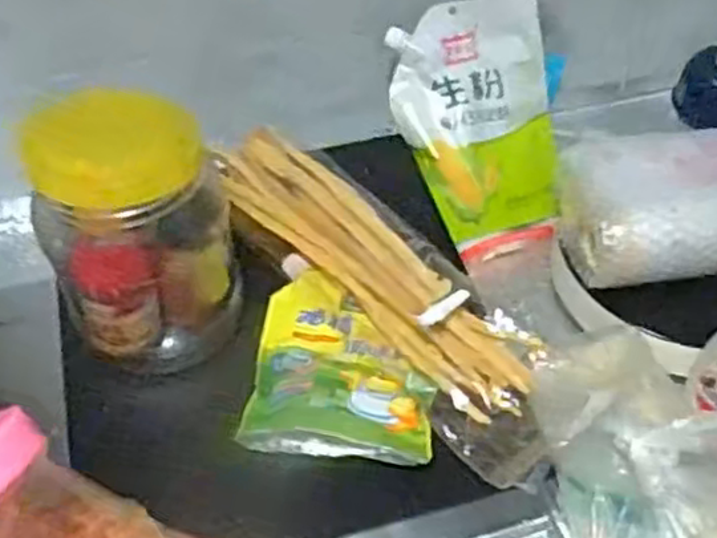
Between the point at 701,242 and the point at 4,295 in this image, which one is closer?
the point at 701,242

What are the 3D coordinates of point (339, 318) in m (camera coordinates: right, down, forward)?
(-0.016, 0.041, 0.720)

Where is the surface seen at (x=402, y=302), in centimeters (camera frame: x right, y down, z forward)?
(3.7, 2.8, 71.0)

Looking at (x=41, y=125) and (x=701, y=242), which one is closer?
(x=41, y=125)

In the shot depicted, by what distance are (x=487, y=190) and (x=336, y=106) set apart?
17.7cm

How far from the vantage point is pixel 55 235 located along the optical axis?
0.61 metres

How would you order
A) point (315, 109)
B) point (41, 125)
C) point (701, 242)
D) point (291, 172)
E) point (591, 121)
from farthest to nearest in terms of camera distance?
1. point (591, 121)
2. point (315, 109)
3. point (291, 172)
4. point (701, 242)
5. point (41, 125)

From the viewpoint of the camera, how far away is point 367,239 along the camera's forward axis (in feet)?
2.46

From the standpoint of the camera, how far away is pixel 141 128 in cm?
58.3

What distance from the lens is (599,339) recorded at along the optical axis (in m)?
0.73

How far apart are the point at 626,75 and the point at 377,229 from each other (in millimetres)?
398

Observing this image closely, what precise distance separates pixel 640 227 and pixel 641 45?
1.063ft

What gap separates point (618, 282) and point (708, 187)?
0.364 ft

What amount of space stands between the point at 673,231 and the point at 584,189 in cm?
9.3

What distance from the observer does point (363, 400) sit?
0.64 m

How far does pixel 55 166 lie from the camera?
0.58 metres

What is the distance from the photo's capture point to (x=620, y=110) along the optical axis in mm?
989

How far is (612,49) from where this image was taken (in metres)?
0.96

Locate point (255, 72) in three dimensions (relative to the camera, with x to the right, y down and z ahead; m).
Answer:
(-0.101, -0.194, 0.863)

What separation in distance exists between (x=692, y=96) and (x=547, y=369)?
434 mm

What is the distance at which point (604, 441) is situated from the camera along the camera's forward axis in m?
0.63

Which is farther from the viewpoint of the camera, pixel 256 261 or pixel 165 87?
pixel 165 87

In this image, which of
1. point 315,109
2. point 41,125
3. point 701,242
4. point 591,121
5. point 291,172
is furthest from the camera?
point 591,121
